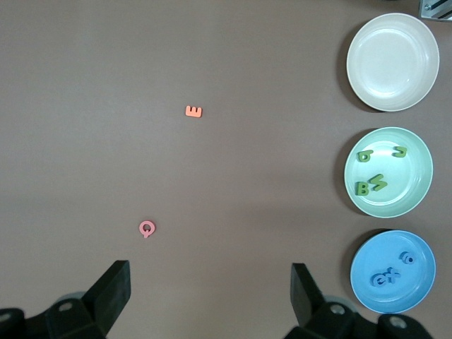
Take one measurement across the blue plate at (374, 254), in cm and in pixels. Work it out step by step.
Actual span ≈ 19.9 cm
Opposite edges: (350, 271), (436, 271)
Span in the image = 436 - 350 = 86 px
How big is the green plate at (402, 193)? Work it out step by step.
Actual span ≈ 19.8 cm
Opposite edges: (355, 205), (421, 139)
Span in the image = √((421 - 355)² + (205 - 139)²) = 93 px
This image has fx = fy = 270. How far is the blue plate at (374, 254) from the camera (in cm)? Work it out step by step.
Depth = focal length × actual span / span in the image = 270 × 19.9 / 86 = 62.5 cm
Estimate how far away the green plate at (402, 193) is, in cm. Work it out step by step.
Depth = focal length × actual span / span in the image = 270 × 19.8 / 93 = 57.5 cm
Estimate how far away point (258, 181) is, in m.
0.599
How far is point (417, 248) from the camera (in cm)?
62.3
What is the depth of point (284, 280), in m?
0.626
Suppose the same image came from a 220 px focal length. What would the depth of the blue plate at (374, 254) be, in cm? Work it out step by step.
Depth = focal length × actual span / span in the image = 220 × 19.9 / 86 = 50.9 cm
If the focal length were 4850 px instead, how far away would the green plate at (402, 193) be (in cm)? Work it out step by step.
Depth = focal length × actual span / span in the image = 4850 × 19.8 / 93 = 1032.6 cm
